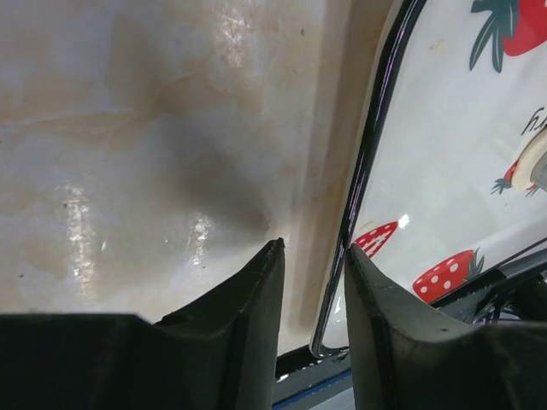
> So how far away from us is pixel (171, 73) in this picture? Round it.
around 0.09 m
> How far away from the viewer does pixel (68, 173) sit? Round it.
around 0.10 m
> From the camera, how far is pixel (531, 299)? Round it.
around 0.47 m
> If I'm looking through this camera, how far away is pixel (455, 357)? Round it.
around 0.04 m
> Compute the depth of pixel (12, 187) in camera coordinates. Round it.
around 0.09 m
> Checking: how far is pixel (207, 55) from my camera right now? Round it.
around 0.09 m
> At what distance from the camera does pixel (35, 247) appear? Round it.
around 0.11 m
